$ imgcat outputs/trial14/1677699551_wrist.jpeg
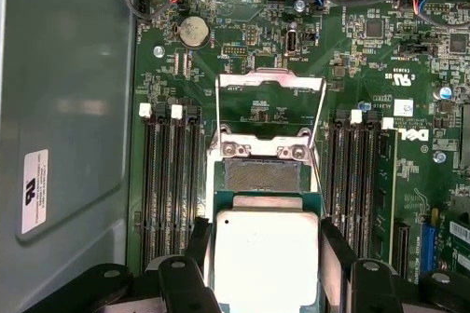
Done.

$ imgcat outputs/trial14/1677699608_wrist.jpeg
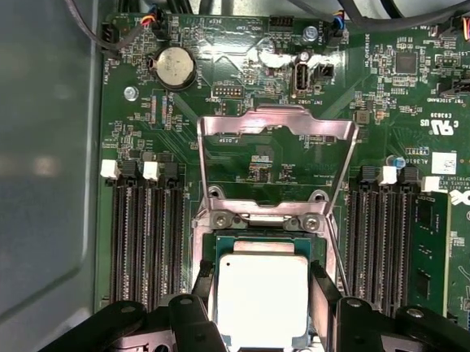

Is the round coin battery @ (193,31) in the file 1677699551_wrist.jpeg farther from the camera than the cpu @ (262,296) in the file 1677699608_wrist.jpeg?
Yes
